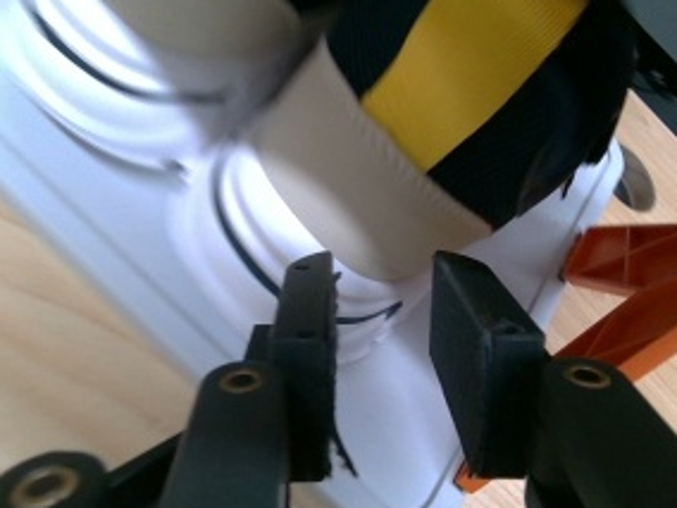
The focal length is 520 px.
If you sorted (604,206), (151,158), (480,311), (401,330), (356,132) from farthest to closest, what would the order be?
(604,206)
(401,330)
(151,158)
(356,132)
(480,311)

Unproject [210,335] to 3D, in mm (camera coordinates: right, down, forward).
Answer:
(-40, 25, 161)

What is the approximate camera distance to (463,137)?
0.11 meters

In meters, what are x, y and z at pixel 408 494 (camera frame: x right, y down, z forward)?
(0.022, 0.076, 0.162)

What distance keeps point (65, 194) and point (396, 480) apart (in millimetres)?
136

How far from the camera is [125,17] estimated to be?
13.0cm

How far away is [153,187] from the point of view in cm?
17.2

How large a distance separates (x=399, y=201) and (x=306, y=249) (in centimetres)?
2.9

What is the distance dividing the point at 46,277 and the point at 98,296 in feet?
0.05

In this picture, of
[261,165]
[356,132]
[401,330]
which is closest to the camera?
[356,132]

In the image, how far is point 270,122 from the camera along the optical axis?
136 millimetres

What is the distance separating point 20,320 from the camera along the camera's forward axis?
143 mm

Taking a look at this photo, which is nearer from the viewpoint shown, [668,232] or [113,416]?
[113,416]

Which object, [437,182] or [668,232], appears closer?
[437,182]

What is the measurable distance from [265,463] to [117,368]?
0.11m

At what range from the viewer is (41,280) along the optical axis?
0.15 metres

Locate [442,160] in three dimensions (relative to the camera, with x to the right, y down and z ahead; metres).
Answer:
(0.023, -0.020, 0.113)

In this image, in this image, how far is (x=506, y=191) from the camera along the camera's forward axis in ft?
0.39

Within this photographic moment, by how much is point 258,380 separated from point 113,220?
11.4 cm

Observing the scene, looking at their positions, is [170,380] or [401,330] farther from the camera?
[401,330]

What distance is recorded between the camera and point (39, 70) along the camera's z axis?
0.470 feet

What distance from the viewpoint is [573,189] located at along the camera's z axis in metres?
0.26

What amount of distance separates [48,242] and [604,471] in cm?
15.5
